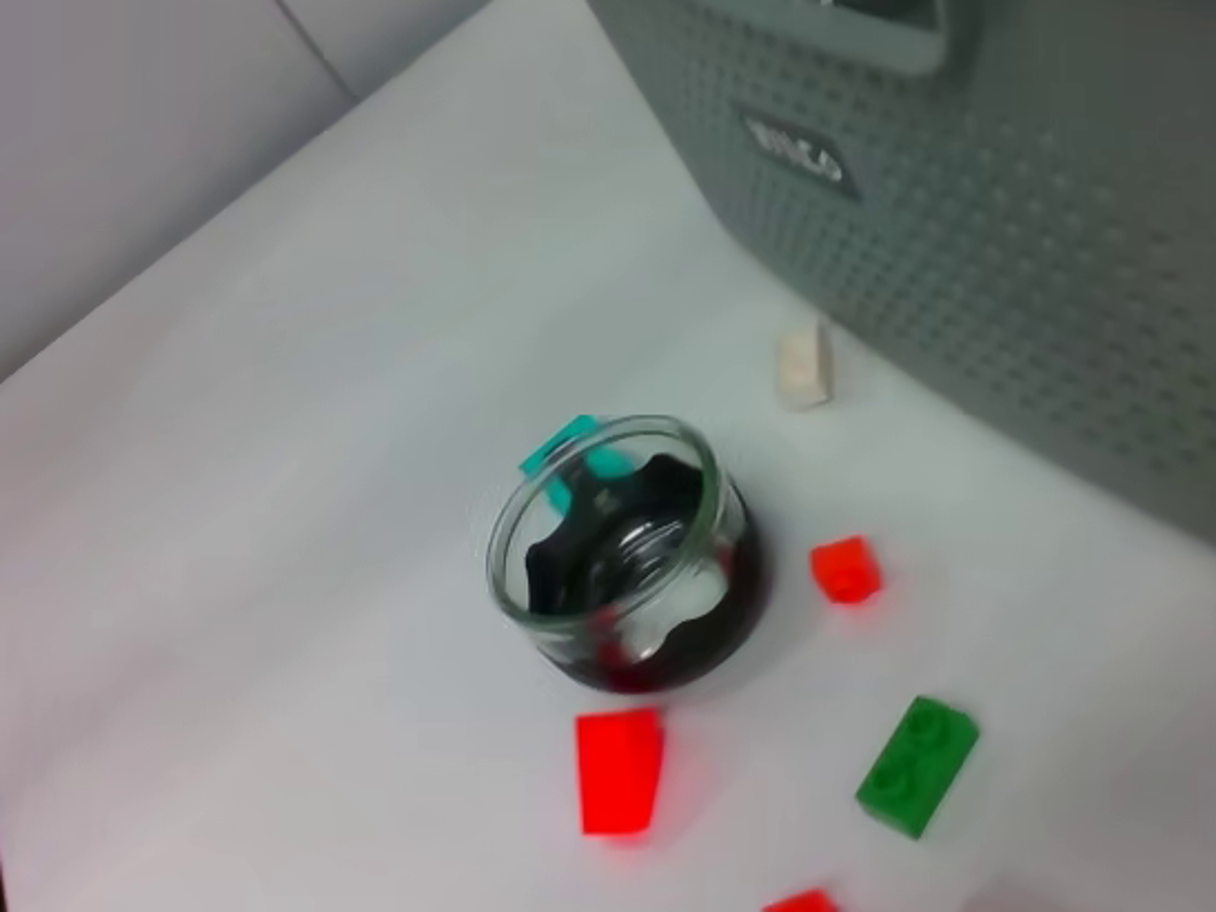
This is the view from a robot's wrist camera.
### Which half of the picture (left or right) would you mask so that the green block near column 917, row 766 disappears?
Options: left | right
right

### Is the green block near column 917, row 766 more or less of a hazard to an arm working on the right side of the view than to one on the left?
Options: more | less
more

